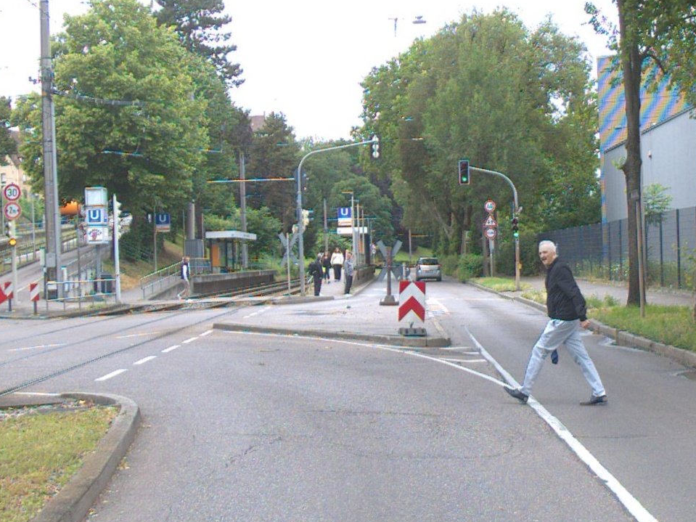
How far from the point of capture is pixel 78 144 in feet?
187

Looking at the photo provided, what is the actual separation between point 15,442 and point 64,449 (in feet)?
2.60

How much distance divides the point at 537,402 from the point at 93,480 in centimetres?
639

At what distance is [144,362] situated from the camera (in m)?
18.0

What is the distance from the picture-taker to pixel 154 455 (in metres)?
9.15

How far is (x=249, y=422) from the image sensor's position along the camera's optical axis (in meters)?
11.1

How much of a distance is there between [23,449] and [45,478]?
4.72 ft

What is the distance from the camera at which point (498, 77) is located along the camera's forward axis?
6724 centimetres

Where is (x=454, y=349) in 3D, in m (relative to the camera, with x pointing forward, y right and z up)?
(20.61, 1.88, -1.49)

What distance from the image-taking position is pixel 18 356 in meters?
20.6

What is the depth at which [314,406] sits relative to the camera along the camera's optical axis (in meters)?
12.2

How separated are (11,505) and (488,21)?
7080 cm

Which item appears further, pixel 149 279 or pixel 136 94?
pixel 149 279

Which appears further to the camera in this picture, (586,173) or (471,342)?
(586,173)

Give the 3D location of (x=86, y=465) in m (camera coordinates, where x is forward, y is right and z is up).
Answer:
(8.01, -1.76, -1.30)

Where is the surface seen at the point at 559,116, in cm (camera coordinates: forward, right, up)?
(7684, 1404, 914)

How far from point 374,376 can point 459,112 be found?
175ft

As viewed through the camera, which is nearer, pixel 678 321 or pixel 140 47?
pixel 678 321

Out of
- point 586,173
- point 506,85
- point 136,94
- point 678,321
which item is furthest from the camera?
point 586,173

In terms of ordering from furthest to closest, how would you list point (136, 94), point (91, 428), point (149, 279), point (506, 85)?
point (506, 85) → point (149, 279) → point (136, 94) → point (91, 428)

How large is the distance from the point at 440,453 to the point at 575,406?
339cm

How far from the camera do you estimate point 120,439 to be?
9153 mm

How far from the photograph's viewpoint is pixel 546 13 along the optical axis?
76.0 meters
